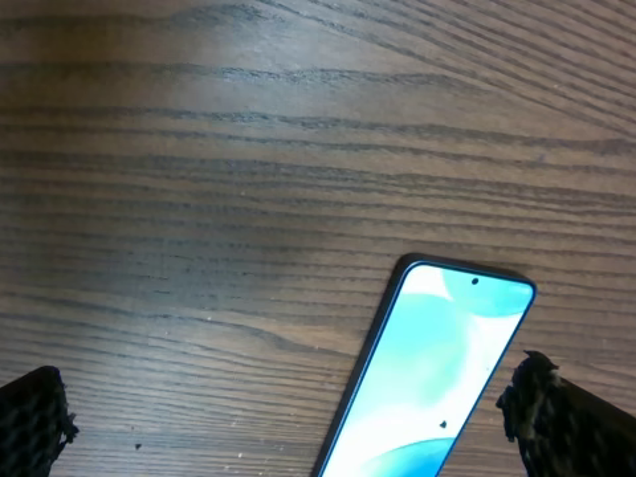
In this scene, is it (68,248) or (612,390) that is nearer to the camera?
(68,248)

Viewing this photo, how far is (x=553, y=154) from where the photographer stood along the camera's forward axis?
203 millimetres

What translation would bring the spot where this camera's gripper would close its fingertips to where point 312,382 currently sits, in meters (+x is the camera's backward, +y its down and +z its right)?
(-0.122, 0.038, 0.007)

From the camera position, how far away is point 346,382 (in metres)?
0.223

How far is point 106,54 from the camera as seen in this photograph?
0.448ft

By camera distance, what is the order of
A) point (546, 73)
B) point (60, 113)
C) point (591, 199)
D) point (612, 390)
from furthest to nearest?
point (612, 390), point (591, 199), point (546, 73), point (60, 113)

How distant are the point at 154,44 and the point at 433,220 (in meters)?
0.135

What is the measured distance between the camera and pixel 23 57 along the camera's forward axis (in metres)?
0.129

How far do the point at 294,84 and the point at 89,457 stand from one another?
197 millimetres

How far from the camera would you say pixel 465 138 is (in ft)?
0.614

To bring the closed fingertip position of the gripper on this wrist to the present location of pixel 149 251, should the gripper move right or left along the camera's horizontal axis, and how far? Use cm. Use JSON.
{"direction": "left", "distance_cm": 5.7}

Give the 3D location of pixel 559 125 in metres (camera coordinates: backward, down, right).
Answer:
(-0.198, -0.049, 0.105)

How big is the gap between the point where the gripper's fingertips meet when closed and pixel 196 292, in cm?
9.5

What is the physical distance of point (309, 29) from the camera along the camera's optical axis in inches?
6.00

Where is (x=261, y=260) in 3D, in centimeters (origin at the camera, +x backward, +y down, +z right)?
(-18.2, 0.9, -2.4)

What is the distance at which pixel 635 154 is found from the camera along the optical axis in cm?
21.6

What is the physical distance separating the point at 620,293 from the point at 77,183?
27.9 cm

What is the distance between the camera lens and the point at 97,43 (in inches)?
5.28

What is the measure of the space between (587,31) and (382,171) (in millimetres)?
99

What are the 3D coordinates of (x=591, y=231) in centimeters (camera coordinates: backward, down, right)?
(-22.8, -0.4, 13.6)

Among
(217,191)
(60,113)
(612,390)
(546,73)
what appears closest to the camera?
(60,113)

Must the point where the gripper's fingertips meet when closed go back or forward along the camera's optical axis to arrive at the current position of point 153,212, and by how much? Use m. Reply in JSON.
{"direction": "forward", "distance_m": 0.067}

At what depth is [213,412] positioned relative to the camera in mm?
207

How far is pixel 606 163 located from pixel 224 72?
18.0 cm

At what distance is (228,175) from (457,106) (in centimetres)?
9.7

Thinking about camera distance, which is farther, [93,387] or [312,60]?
[93,387]

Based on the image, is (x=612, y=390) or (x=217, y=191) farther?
(x=612, y=390)
